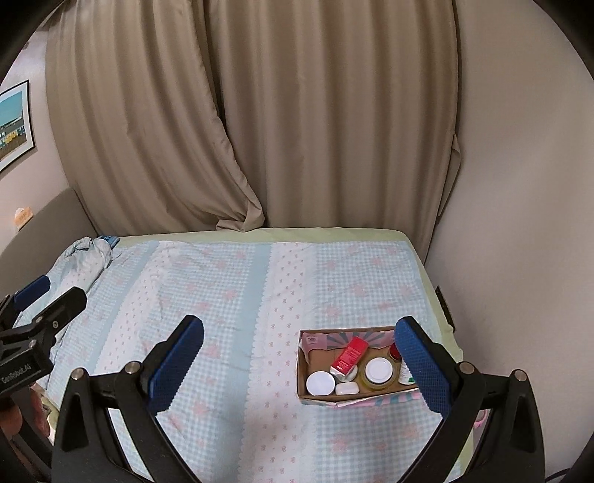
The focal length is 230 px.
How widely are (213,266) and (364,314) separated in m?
0.565

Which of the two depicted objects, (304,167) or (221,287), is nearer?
(221,287)

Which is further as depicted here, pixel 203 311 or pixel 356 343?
pixel 203 311

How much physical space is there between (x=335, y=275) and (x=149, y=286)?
2.341 feet

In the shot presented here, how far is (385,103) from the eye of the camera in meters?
0.658

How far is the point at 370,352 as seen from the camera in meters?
0.542

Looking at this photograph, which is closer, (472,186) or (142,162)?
(472,186)

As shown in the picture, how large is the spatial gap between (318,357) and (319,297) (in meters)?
0.203

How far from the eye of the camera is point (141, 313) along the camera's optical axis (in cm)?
66.2

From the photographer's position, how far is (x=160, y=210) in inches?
38.45

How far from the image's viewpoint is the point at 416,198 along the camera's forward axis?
86.2cm

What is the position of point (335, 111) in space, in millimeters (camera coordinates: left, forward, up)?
(-136, 700, 514)

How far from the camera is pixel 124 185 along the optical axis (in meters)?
0.901

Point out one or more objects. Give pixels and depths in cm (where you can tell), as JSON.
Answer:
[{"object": "small white bar", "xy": [347, 388], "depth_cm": 45.7}, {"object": "wall", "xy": [520, 223]}, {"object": "white-lidded jar", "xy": [320, 383], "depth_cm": 46.0}, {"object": "open cardboard box", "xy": [302, 375], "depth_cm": 46.2}, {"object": "red box", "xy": [350, 356], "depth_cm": 46.6}, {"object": "white lid", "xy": [378, 370], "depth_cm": 45.8}]

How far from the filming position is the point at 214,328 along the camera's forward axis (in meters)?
0.632

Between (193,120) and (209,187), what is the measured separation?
30.3 centimetres

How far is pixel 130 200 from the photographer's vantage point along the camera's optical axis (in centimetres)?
96.8

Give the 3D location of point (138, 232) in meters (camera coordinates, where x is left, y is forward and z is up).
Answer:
(0.925, 1.093, 0.125)
